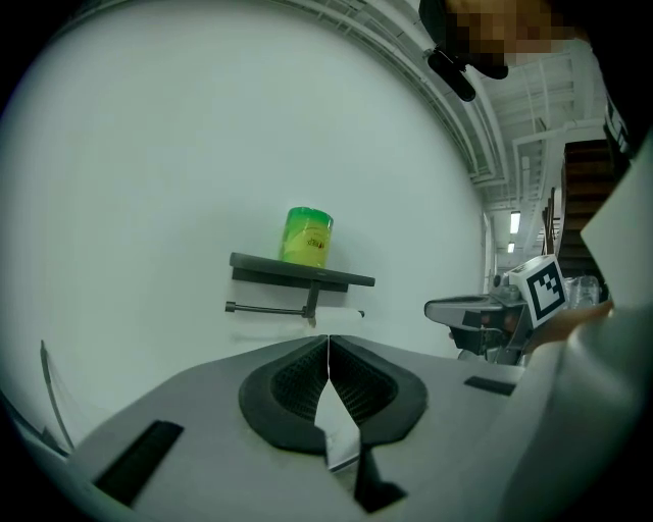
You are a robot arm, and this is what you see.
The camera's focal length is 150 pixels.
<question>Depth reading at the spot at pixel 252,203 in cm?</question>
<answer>Approx. 28.4 centimeters.</answer>
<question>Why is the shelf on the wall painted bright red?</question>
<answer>The shelf on the wall isn't red; it is dark grey.</answer>
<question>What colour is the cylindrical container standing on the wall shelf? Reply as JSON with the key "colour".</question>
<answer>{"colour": "yellow-green"}</answer>
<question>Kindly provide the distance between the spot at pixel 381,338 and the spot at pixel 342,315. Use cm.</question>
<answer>Approx. 30.8 centimeters.</answer>
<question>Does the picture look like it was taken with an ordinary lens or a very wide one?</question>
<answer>A very wide fisheye lens, with dark corners</answer>
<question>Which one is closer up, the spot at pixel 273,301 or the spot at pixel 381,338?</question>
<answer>The spot at pixel 273,301.</answer>
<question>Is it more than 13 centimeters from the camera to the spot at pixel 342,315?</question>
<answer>Yes.</answer>
